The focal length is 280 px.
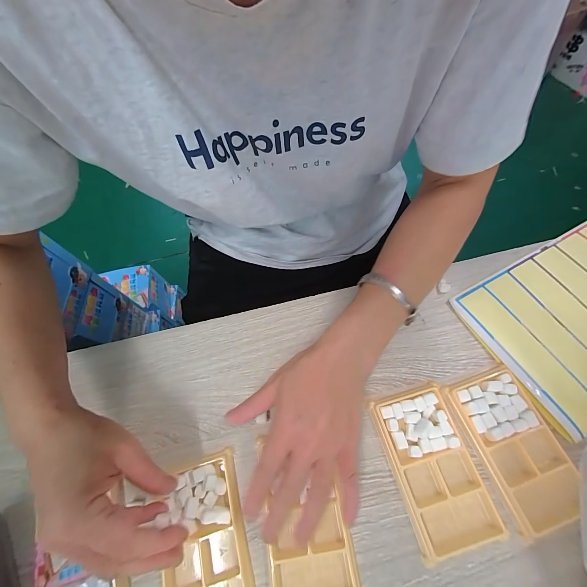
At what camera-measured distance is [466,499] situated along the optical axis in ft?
0.847

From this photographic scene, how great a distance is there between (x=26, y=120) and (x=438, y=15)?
0.891 ft

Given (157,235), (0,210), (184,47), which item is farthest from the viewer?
(157,235)

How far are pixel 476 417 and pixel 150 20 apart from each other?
15.51 inches

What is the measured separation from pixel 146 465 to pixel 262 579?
146mm

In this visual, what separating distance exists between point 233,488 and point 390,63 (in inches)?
14.48

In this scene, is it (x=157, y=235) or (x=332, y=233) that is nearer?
(x=332, y=233)

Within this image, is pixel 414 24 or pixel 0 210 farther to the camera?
pixel 0 210

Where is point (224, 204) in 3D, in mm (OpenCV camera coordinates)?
(-59, -76, 238)

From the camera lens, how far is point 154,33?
15.2 cm

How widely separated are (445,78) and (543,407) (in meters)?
0.314

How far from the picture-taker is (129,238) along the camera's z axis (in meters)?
1.102

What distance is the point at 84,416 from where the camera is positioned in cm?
22.2

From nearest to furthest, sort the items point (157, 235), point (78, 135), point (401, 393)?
point (78, 135)
point (401, 393)
point (157, 235)

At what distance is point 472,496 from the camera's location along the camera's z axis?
25.8 centimetres

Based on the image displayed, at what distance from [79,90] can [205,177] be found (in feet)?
0.272

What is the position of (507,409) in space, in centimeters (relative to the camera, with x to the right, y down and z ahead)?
(21.6, 11.7, 28.0)

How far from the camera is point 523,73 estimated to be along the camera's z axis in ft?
0.626

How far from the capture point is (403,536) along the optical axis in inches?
9.85

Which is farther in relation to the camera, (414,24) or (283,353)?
(283,353)

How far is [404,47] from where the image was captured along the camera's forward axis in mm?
177

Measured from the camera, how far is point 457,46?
181 millimetres

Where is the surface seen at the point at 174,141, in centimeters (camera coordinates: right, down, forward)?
(-8.4, -10.7, 19.5)
